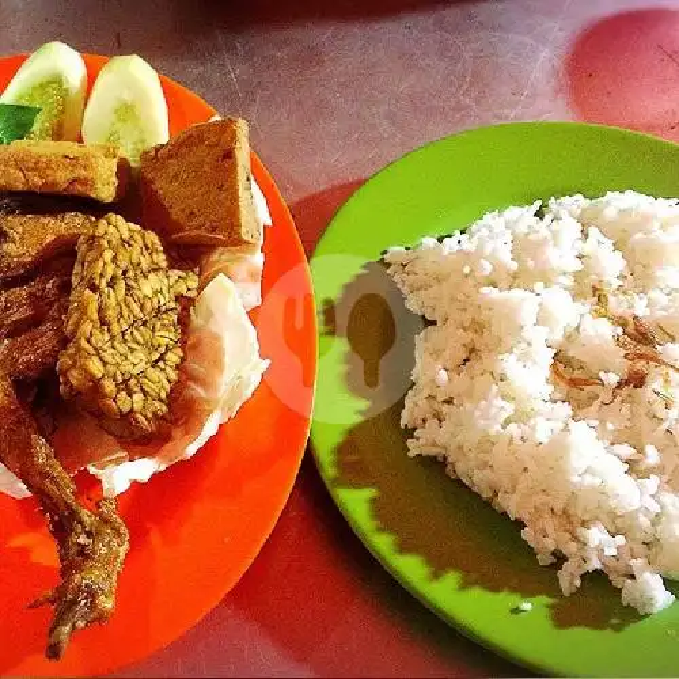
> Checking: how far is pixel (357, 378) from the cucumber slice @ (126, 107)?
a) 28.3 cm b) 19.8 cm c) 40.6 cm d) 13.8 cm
d)
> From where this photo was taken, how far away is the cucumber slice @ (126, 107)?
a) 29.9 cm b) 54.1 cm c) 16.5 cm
b)
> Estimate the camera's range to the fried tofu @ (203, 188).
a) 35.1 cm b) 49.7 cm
b)
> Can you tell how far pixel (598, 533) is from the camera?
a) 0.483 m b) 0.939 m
a)
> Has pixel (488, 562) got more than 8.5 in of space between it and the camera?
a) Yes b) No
a)
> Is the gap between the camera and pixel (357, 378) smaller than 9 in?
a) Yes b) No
b)
